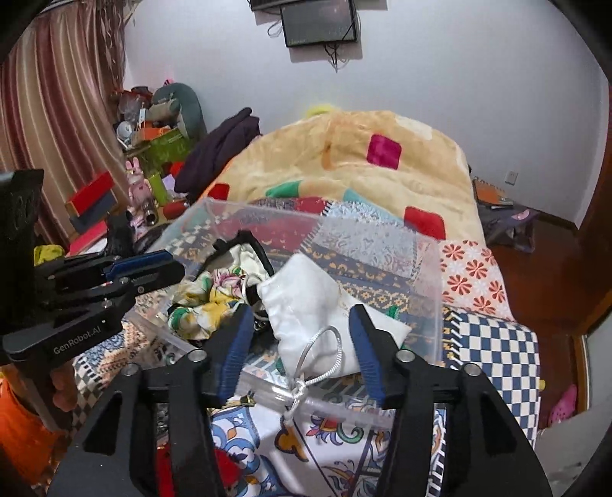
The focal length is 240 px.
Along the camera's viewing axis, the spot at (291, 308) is 5.9 in out.
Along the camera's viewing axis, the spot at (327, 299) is 6.3 in out.
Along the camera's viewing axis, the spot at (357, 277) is 10.1 in out.
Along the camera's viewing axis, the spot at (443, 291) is 11.2 in out.
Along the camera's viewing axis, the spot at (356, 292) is 9.6 in out.
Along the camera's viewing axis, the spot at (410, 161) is 20.7 in out.
